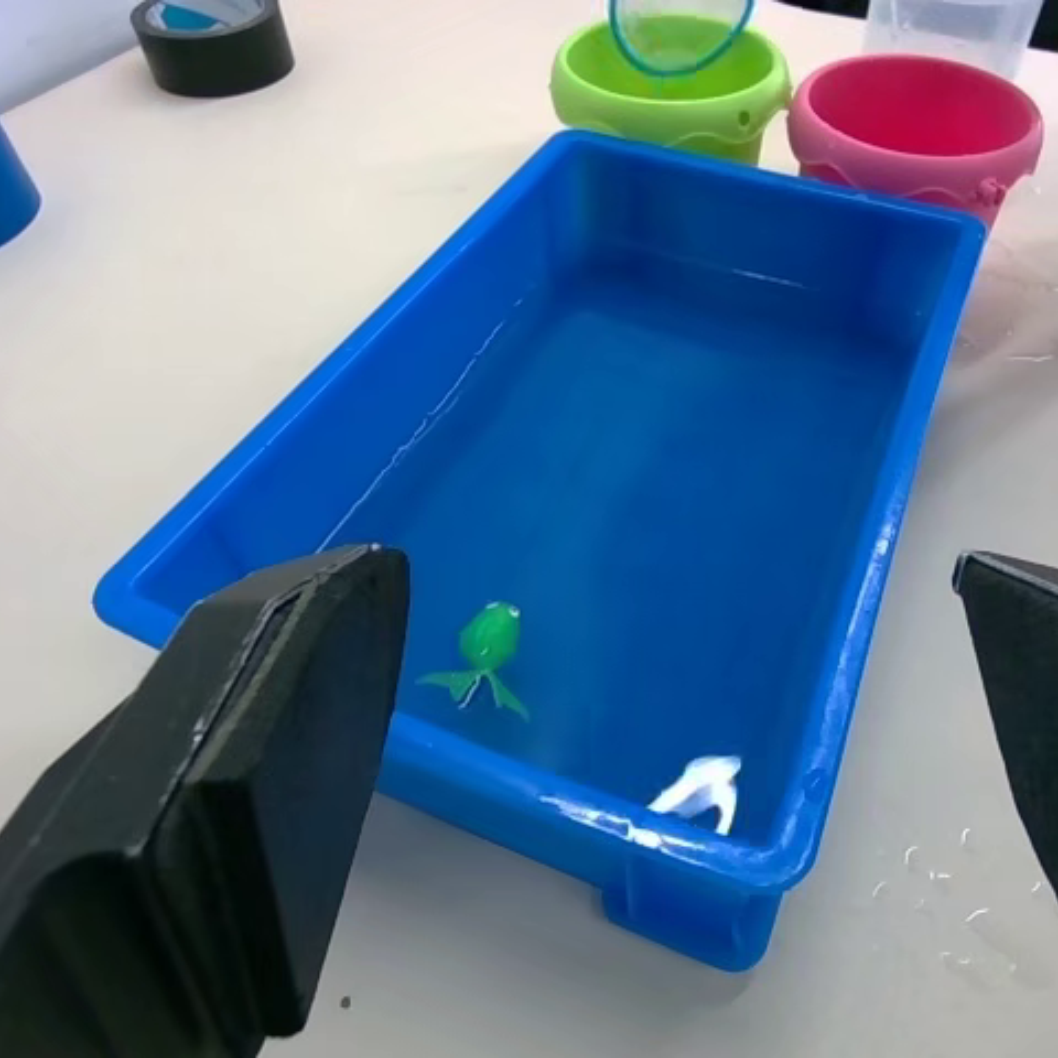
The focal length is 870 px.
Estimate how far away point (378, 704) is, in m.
0.090
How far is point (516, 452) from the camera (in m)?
0.335
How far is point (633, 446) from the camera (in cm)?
34.1
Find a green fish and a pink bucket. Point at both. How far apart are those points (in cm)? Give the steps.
Green fish: pixel (492, 633), depth ≈ 26.3 cm
Pink bucket: pixel (909, 126), depth ≈ 43.9 cm
Difference across the image ≈ 30.1 cm
Depth difference = 43.9 - 26.3 = 17.6 cm
Total distance = √(difference across the image² + depth difference²) = √(30.1² + 17.6²) = 34.9 cm
